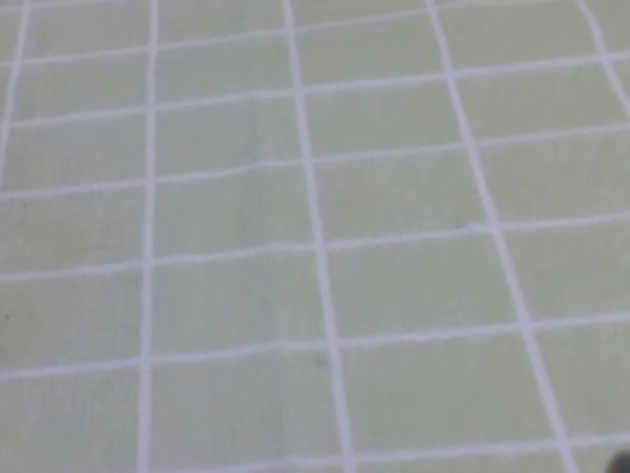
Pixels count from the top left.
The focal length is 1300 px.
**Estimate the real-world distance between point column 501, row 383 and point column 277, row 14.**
20.5cm.

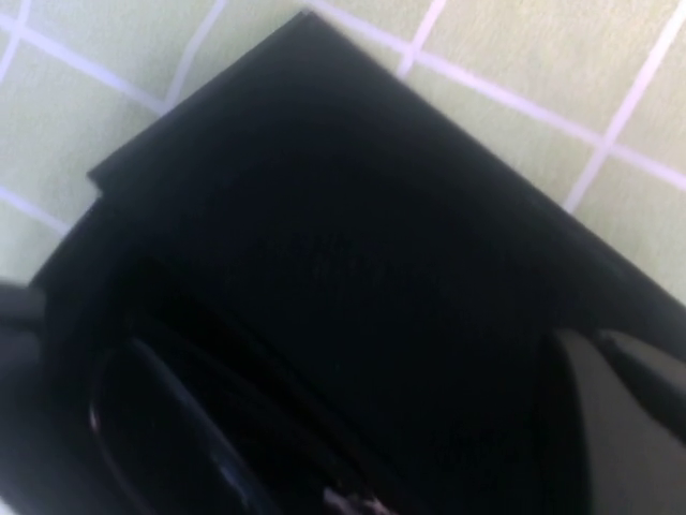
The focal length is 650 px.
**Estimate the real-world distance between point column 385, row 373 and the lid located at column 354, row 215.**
3.5cm.

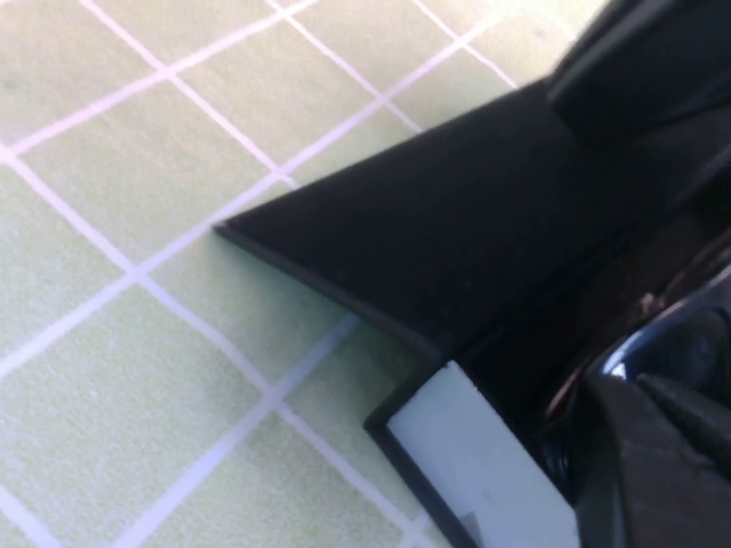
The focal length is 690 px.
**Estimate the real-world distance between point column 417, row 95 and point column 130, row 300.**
11.1cm.

